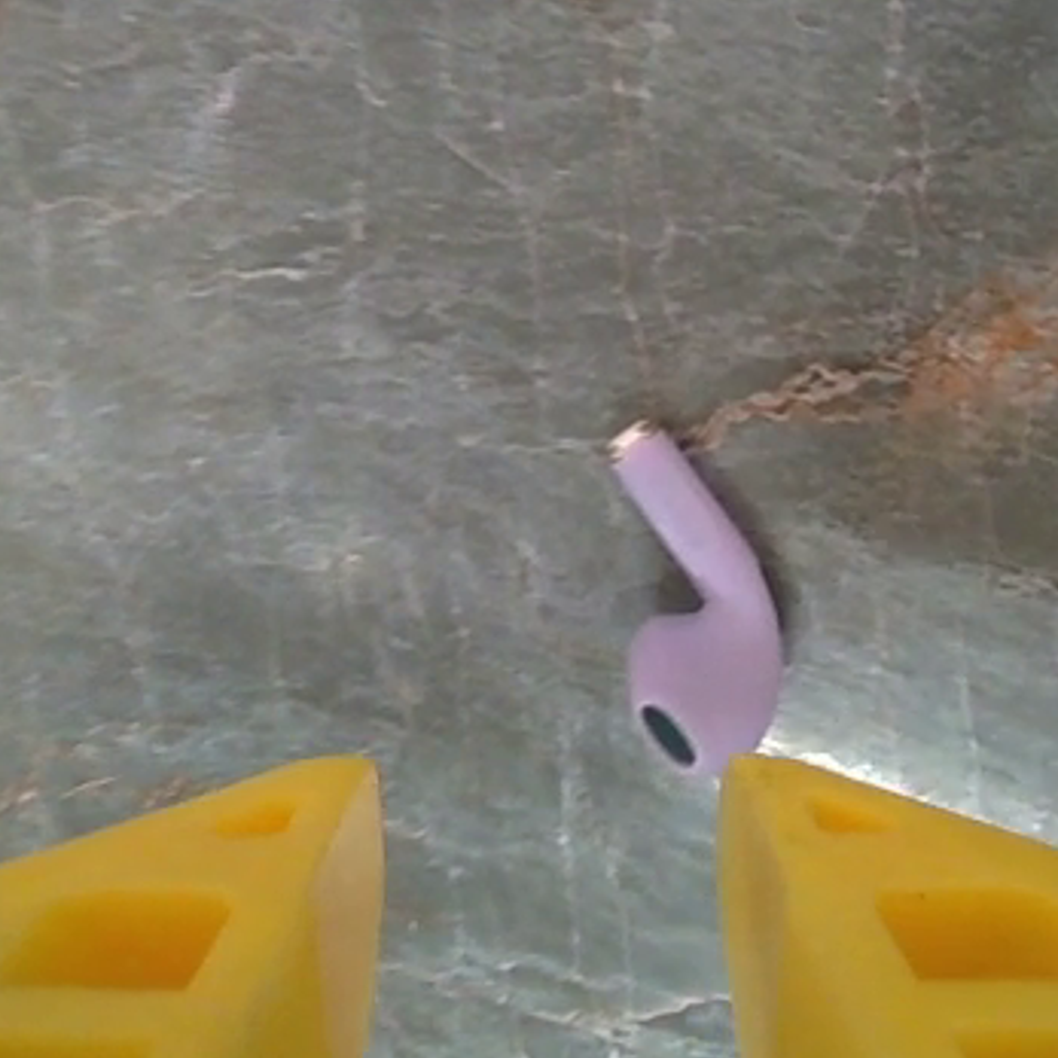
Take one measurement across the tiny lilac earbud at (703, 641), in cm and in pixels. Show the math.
Physical size ≈ 2.8 cm
Endpoints: (690, 464), (714, 774)
Size in pixels = sqrt((714 - 690)^2 + (774 - 464)^2) = 311 px
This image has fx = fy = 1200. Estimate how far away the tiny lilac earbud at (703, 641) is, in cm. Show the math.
Distance = focal length * physical size / size in pixels = 1200 * 2.8 / 311 = 10.8 cm
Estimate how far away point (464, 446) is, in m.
0.13
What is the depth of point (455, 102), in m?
0.12
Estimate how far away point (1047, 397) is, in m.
0.10
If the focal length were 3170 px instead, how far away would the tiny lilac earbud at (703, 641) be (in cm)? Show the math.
Distance = focal length * physical size / size in pixels = 3170 * 2.8 / 311 = 28.5 cm
